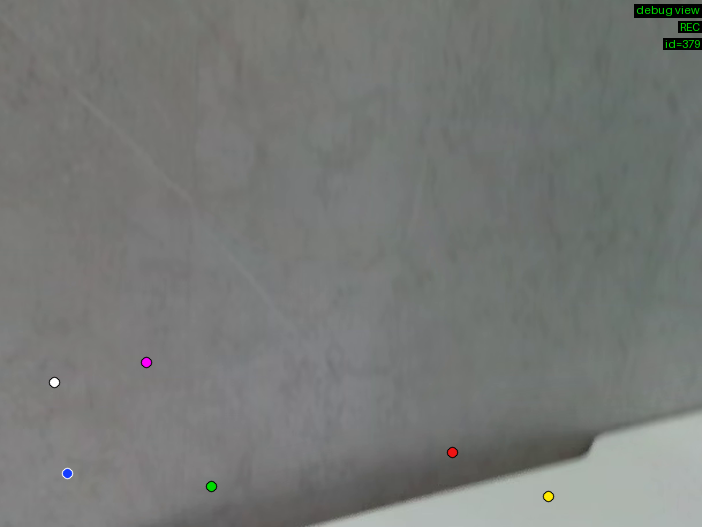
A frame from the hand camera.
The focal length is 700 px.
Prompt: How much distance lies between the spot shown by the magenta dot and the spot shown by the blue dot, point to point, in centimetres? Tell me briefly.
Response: Around 7.6 centimetres, point to point.

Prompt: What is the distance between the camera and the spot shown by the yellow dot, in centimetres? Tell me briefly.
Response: About 51.7 centimetres.

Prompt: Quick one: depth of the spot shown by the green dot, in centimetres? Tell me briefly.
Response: Somewhere near 45.5 centimetres.

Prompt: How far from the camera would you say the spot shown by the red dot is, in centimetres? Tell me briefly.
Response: Looks like 55.0 centimetres.

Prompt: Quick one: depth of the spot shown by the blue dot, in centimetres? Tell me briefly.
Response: Somewhere near 40.5 centimetres.

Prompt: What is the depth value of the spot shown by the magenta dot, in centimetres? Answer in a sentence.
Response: The spot shown by the magenta dot sits about 41.5 centimetres away.

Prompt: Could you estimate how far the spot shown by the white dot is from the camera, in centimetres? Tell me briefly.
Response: About 39.8 centimetres from the camera.

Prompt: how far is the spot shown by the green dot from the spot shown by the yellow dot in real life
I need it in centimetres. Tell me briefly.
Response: Roughly 24.3 centimetres in a straight line.

